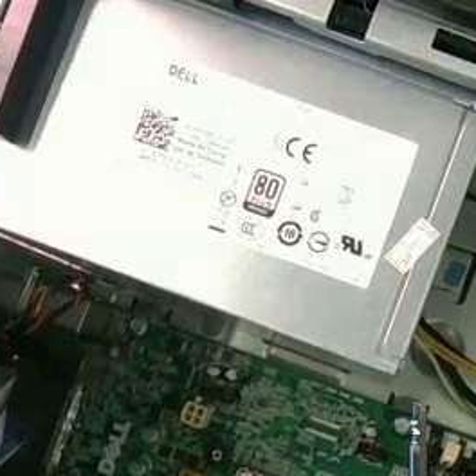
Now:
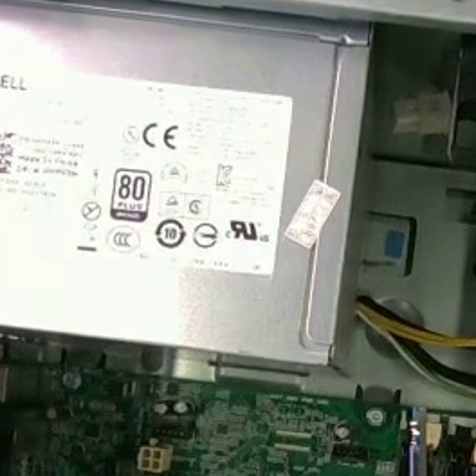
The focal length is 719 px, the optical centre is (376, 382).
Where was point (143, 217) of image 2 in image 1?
[270, 214]
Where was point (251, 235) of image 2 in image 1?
[357, 251]
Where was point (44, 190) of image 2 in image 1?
[192, 171]
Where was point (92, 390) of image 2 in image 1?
[154, 340]
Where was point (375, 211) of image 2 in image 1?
hidden
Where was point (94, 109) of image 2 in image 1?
[250, 113]
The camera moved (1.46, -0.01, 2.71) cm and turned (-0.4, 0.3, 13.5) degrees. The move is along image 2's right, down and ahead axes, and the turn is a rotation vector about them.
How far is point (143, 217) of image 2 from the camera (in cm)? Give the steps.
Same point in image 1: (270, 214)
Lens distortion: small
Corrected for the turn = (270, 214) rotated by (0.4, -0.3, -13.5) degrees = (229, 239)
Shift in x = 229 - 143 = 86 px
Pixels from centre = 229 - 376 = -147 px
Depth = (focal length * move right - pixels from centre * move ahead) / shift = (719 * 1.46 - (-147) * 2.71) / 86 = (1049.74 - (-398.37)) / 86 = 1448.11 / 86 = 16.8 cm
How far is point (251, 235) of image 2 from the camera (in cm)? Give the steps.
Same point in image 1: (357, 251)
Lens distortion: small
Corrected for the turn = (357, 251) rotated by (0.4, -0.3, -13.5) degrees = (323, 254)
Shift in x = 323 - 251 = 72 px
Pixels from centre = 323 - 376 = -53 px
Depth = (focal length * move right - pixels from centre * move ahead) / shift = (719 * 1.46 - (-53) * 2.71) / 72 = (1049.74 - (-143.63)) / 72 = 1193.37 / 72 = 16.6 cm
